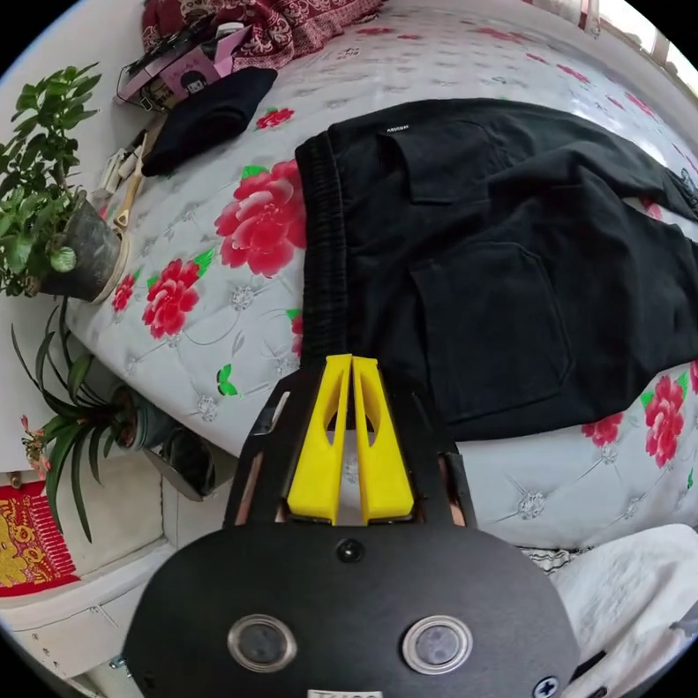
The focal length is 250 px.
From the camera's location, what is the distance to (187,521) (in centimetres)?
96.5

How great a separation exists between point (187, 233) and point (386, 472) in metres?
0.389

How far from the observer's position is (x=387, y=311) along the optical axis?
203 millimetres

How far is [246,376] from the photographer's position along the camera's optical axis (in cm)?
22.9

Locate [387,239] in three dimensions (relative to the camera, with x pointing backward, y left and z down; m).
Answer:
(-0.212, -0.035, -0.100)

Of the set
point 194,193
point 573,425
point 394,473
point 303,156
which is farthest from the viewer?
point 194,193

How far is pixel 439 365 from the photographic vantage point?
18.8 centimetres

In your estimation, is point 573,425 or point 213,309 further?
point 213,309

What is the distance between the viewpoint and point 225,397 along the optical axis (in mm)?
229

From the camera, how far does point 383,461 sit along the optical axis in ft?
0.233

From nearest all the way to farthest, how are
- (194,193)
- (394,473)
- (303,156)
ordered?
1. (394,473)
2. (303,156)
3. (194,193)

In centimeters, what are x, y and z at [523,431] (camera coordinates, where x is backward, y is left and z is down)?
(-17.3, -15.0, 7.1)

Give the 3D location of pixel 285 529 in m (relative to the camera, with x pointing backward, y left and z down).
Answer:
(-0.048, 0.016, 0.043)

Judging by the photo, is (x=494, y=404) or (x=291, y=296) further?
(x=291, y=296)

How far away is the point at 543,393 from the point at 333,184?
0.278 metres

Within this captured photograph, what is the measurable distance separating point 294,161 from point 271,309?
212 millimetres

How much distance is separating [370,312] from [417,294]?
0.143 ft

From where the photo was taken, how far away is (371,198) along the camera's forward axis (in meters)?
0.220

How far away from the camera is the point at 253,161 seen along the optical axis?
29.0cm

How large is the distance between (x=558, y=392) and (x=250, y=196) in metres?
0.408

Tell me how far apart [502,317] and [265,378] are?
0.723 feet

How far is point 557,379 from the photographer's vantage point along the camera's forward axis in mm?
169

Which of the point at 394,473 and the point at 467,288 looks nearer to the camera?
the point at 394,473
